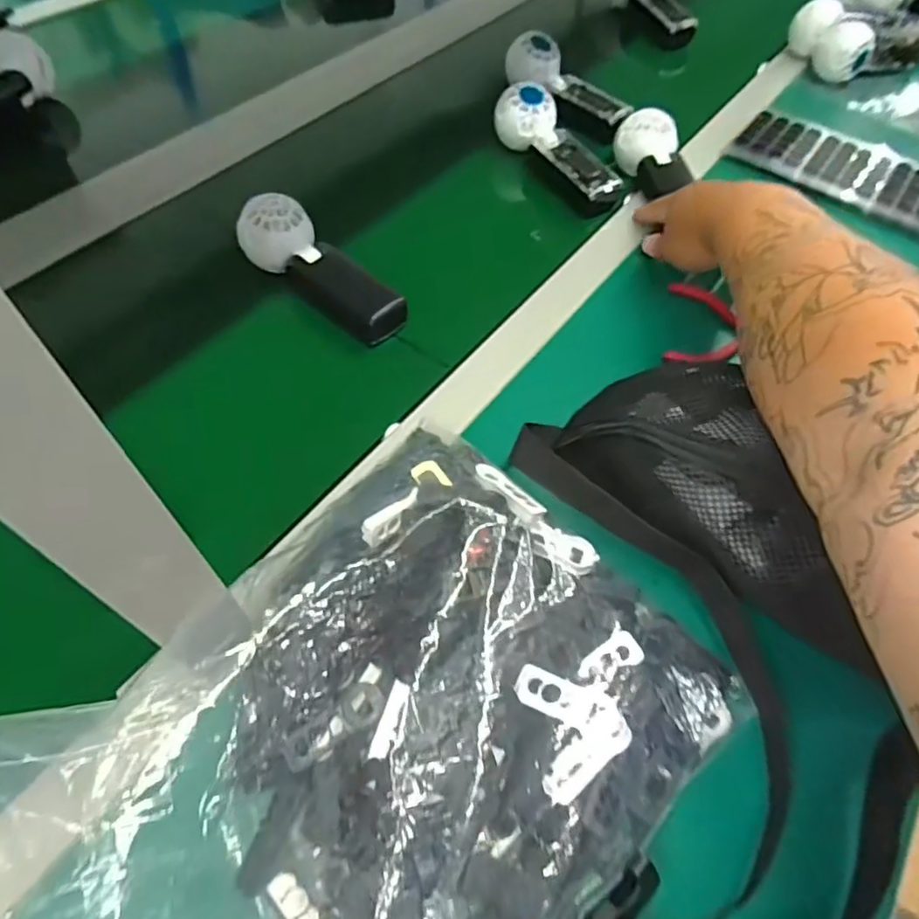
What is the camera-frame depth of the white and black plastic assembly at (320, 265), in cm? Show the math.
Edge pixels: (245, 202), (392, 335)
Actual span parallel to the image plane ≈ 16.8 cm
Apparent span = √((392 − 245)² + (335 − 202)²) = 198 px
Focal length ≈ 600 px
Distance = focal length × actual span ÷ apparent span = 600 × 16.8 ÷ 198 = 50.9 cm
